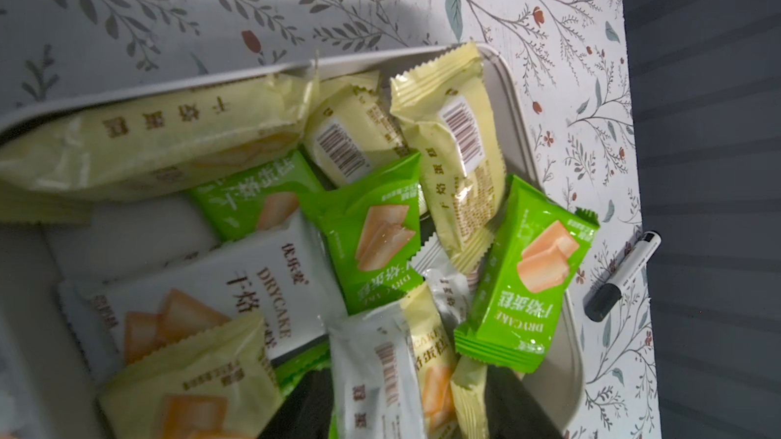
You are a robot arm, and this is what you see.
how far left-right is the black-capped marker @ (621, 275) relative to the hand
20.4 centimetres to the right.
Ignoring left-right and up-down, how far ahead of the fingers along the gripper's pointing direction is the black-capped marker @ (621, 275)?
Approximately 18.3 centimetres.
